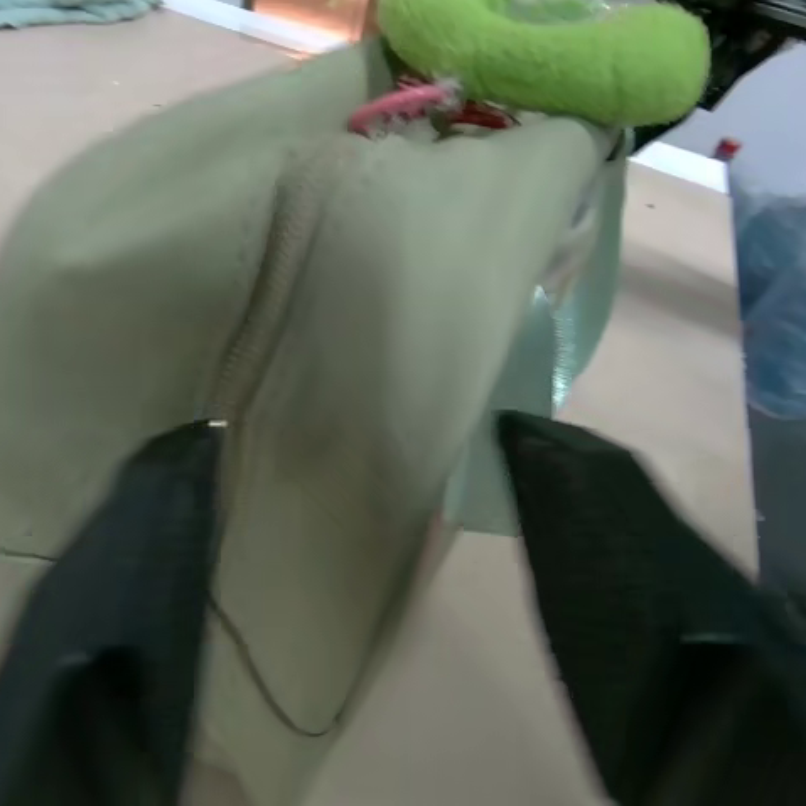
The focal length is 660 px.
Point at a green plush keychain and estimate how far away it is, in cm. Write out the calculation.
Pixel: (629, 64)
Edge pixels: (388, 41), (707, 71)
Size in the image = sqrt((707 - 388)^2 + (71 - 41)^2) = 320 px
True size: about 6.2 cm
Depth = focal length * true size / size in the image = 660 * 6.2 / 320 = 12.8 cm
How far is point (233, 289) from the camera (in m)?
0.099
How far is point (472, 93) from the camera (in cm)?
13.3
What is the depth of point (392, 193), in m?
0.095
